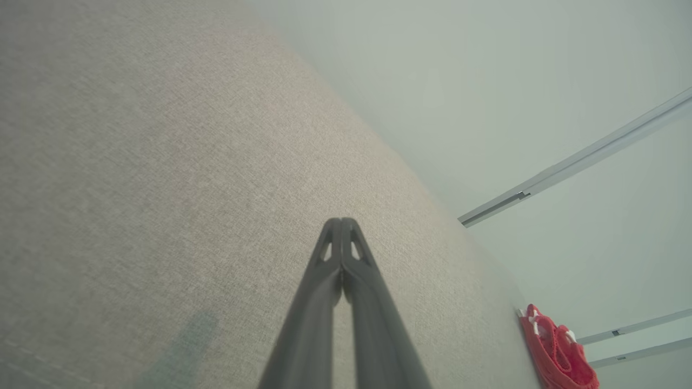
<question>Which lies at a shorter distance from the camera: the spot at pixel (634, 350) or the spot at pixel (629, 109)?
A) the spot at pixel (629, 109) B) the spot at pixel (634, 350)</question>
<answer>A)</answer>
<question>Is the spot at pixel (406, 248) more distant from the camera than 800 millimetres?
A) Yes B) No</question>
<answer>B)</answer>
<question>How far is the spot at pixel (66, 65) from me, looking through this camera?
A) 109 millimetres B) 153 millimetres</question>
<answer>B)</answer>
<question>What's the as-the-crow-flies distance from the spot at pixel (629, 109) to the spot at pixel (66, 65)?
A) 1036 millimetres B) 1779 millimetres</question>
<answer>A)</answer>
